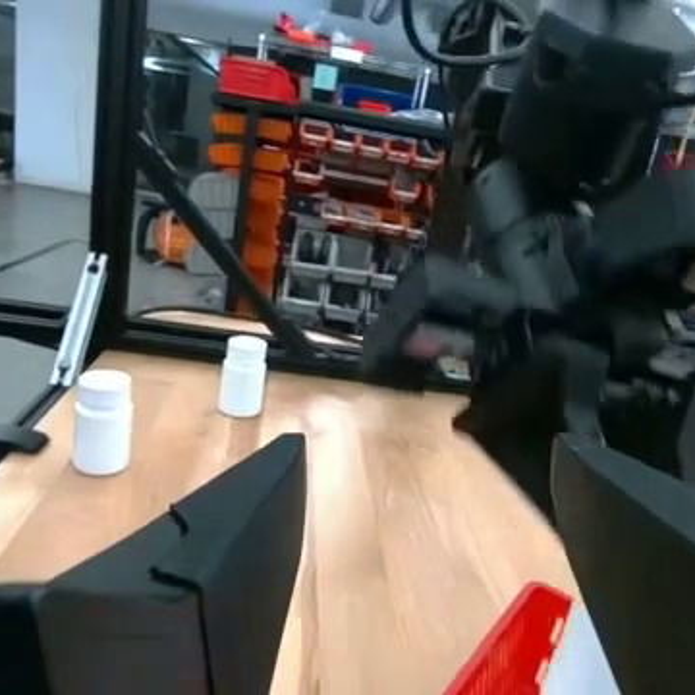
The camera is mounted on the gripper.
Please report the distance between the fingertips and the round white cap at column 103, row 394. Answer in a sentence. The gap from the gripper tips to the round white cap at column 103, row 394 is around 15.4 inches.
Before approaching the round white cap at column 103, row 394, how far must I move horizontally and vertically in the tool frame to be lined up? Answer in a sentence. The alignment correction needed for the round white cap at column 103, row 394 in gripper coordinates is 7.8 inches left and 5.1 inches down.
